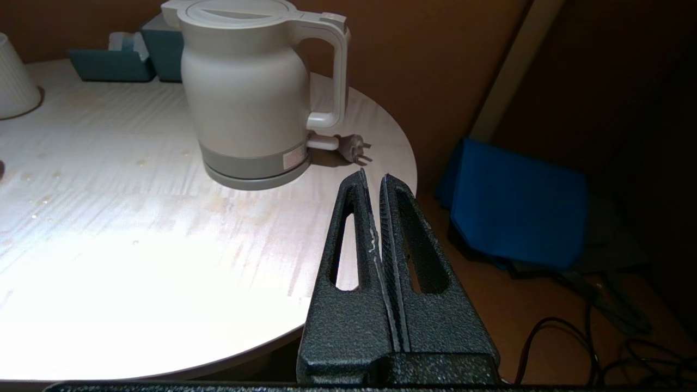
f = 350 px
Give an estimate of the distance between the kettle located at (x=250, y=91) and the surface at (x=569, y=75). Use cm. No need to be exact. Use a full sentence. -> The surface at (x=569, y=75) lies at a distance from the kettle located at (x=250, y=91) of about 64 centimetres.
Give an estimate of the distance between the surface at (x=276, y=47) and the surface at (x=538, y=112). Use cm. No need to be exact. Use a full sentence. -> The surface at (x=538, y=112) lies at a distance from the surface at (x=276, y=47) of about 64 centimetres.
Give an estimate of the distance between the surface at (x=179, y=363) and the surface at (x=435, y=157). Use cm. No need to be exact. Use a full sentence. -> The surface at (x=435, y=157) lies at a distance from the surface at (x=179, y=363) of about 76 centimetres.
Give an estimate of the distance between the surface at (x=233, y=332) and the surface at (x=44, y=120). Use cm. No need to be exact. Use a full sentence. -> The surface at (x=44, y=120) lies at a distance from the surface at (x=233, y=332) of about 49 centimetres.
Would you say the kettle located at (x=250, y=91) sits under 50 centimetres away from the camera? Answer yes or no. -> yes
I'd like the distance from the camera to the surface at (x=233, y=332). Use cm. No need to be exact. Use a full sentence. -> Seen from the camera, the surface at (x=233, y=332) lies at a depth of 30 centimetres.
